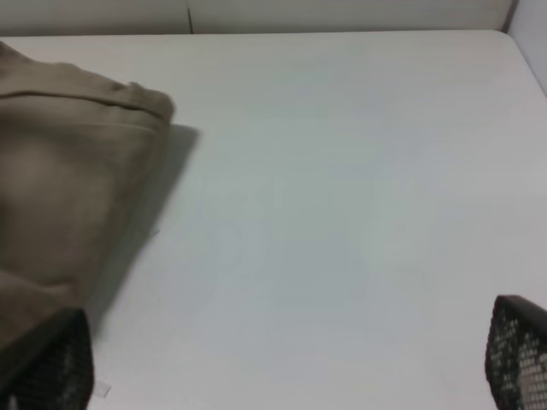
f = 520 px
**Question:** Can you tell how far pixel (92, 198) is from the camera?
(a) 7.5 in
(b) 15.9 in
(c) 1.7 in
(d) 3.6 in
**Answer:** b

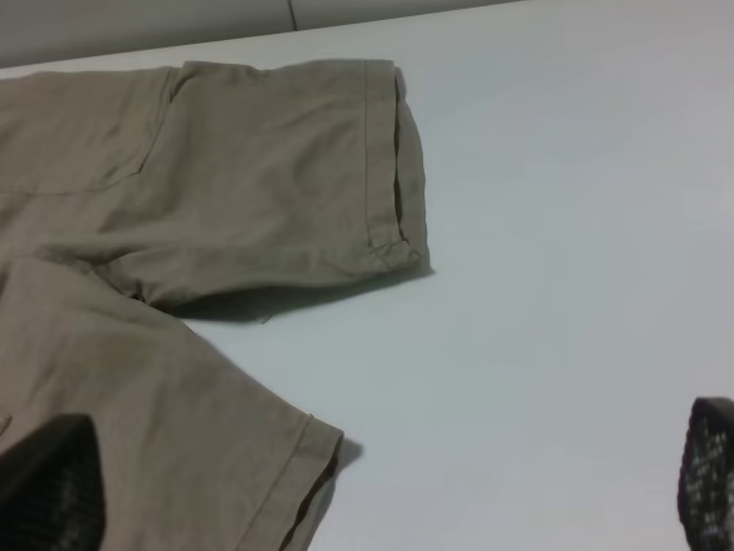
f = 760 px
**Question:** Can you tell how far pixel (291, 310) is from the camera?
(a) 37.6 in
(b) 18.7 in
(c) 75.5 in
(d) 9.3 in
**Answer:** b

